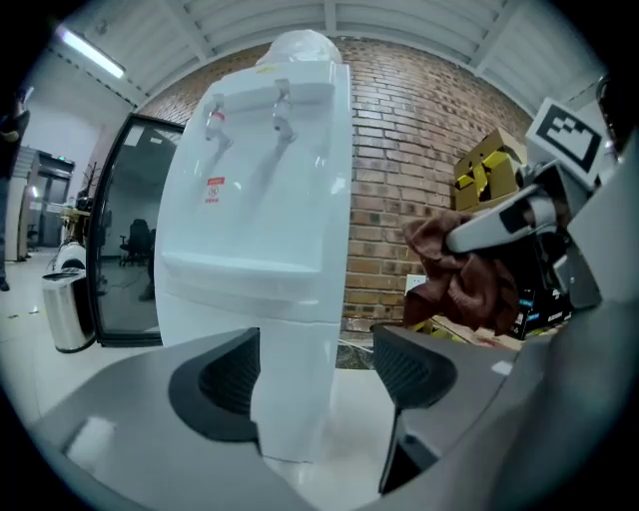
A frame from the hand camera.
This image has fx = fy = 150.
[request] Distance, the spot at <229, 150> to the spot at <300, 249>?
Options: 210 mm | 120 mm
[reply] 210 mm
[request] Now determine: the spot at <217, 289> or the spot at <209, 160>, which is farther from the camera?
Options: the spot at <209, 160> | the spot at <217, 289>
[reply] the spot at <209, 160>
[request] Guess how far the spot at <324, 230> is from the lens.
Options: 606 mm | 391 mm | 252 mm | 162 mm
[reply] 162 mm
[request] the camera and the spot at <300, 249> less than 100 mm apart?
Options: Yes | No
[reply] No
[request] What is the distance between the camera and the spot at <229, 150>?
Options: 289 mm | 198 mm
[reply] 198 mm
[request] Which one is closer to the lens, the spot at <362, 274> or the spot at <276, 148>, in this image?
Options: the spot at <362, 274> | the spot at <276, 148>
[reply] the spot at <276, 148>
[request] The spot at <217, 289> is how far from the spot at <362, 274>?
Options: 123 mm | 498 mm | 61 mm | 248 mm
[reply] 498 mm
